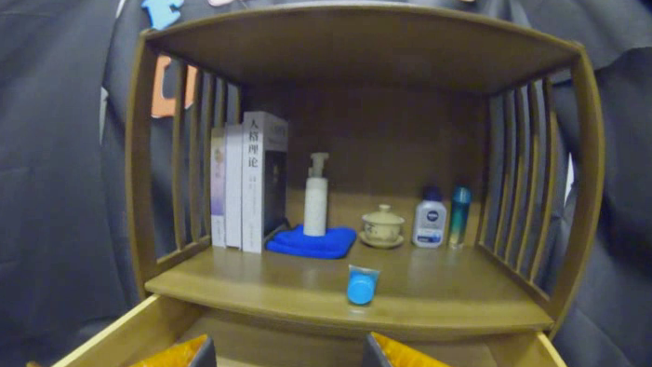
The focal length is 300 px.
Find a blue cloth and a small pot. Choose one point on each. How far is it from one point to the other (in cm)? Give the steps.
Blue cloth: at (294, 243), depth ≈ 50.7 cm
Small pot: at (381, 222), depth ≈ 52.2 cm
Gap across the image ≈ 16.2 cm
Depth gap = 52.2 - 50.7 = 1.5 cm
Straight-line distance = √(gap across the image² + depth gap²) = √(16.2² + 1.5²) = 16.3 cm
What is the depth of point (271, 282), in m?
0.38
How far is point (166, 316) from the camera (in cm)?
36.7
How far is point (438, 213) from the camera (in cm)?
52.6
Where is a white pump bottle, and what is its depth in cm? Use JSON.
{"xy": [314, 184], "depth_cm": 56.8}
